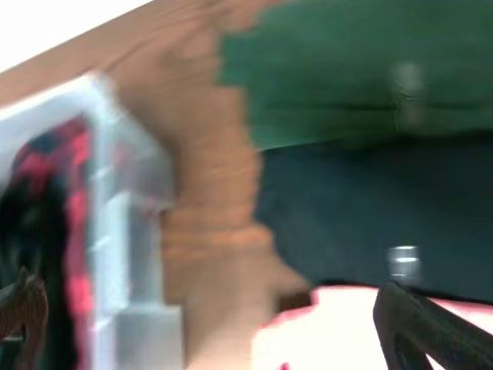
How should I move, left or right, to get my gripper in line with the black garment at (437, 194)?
right

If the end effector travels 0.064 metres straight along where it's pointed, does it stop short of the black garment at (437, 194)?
yes

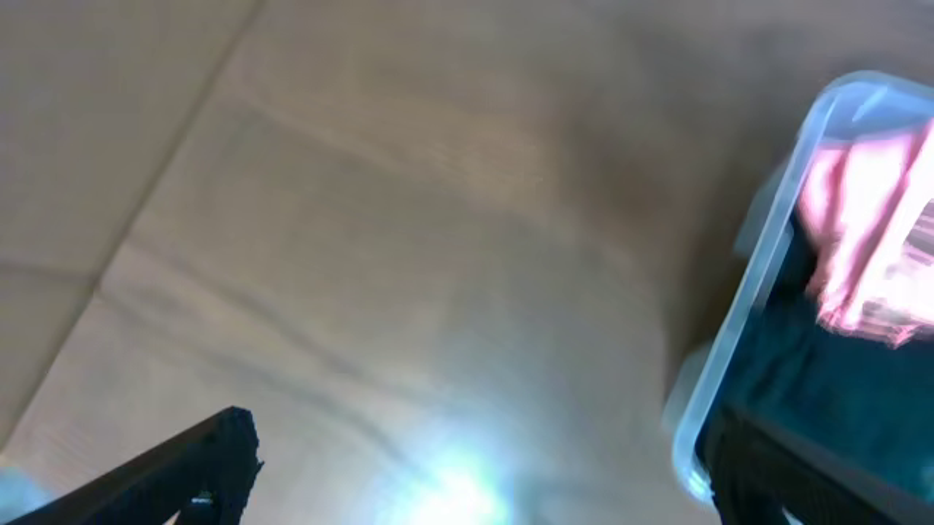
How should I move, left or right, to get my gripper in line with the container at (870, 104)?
right

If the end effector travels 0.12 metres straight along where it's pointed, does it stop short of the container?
yes

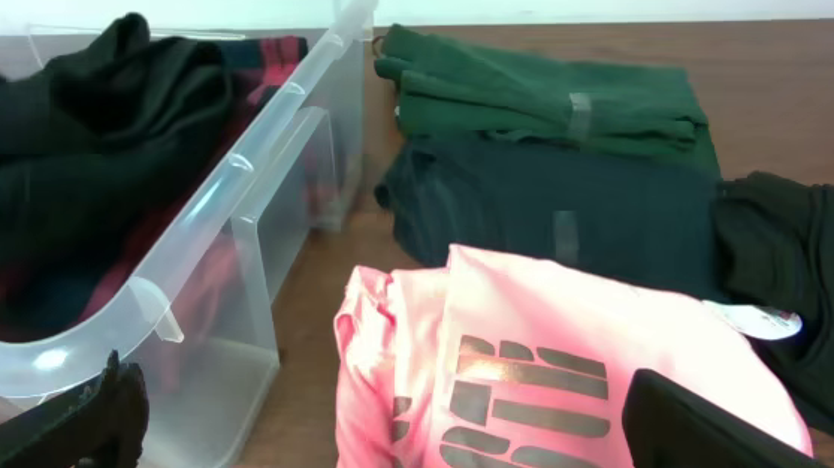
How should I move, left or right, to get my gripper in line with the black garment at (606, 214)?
right

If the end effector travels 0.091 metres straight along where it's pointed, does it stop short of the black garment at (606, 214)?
yes

